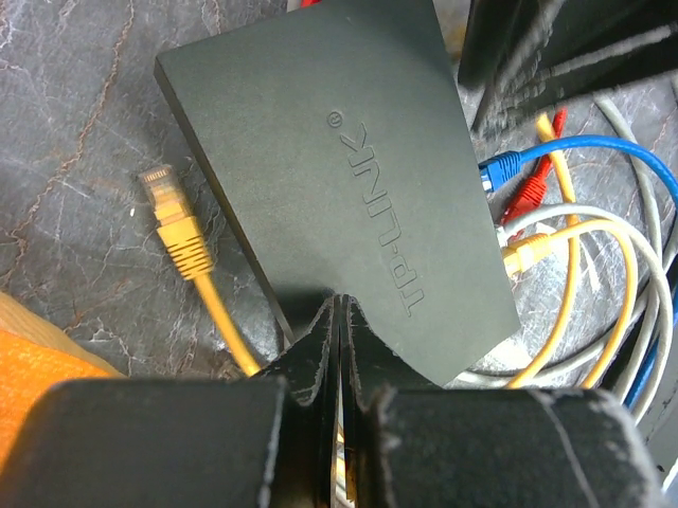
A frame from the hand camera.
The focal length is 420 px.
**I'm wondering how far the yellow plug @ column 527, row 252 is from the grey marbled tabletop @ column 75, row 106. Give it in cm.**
19.9 centimeters

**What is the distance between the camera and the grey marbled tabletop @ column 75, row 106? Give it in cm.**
14.6 centimeters

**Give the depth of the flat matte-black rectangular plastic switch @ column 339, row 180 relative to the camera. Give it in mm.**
146 millimeters

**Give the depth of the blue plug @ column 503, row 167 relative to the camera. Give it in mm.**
190 millimeters

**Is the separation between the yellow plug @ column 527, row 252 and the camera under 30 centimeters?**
Yes

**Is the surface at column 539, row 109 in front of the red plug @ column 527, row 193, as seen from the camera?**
Yes

